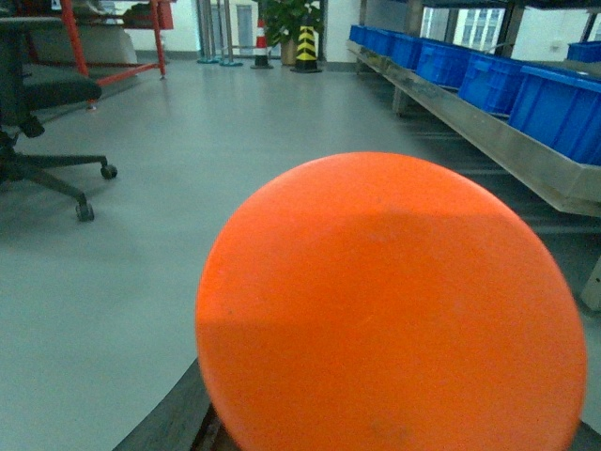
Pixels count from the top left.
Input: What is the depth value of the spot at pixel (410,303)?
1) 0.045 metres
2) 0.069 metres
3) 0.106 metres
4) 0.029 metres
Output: 2
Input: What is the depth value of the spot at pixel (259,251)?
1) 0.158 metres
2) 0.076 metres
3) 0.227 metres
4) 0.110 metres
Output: 2
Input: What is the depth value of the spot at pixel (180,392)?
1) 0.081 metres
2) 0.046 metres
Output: 1
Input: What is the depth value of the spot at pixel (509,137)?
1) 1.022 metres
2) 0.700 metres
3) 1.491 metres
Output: 1
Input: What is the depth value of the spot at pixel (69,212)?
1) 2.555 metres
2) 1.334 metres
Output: 2
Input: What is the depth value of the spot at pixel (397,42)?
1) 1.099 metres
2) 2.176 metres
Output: 2
